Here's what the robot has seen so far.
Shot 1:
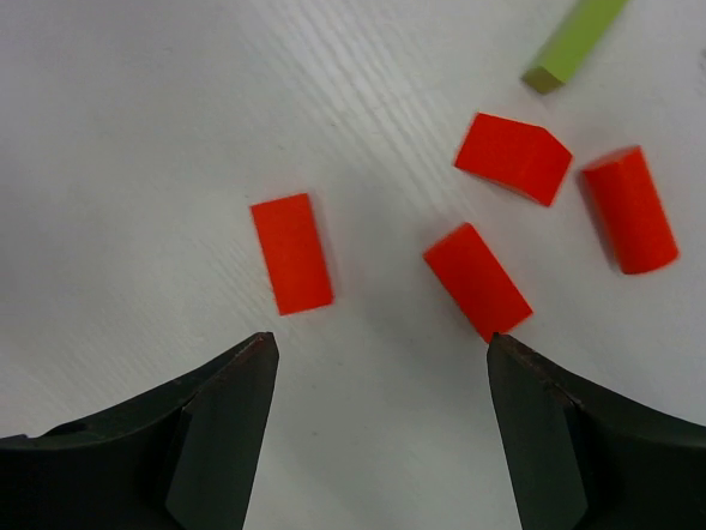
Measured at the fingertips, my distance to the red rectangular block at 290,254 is 73 mm.
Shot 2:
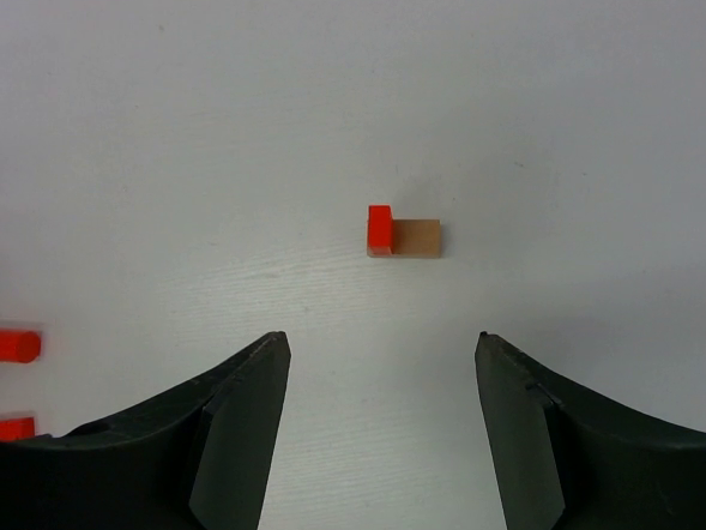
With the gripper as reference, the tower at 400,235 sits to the right.
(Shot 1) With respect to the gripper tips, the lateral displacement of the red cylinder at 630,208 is 101 mm to the right.
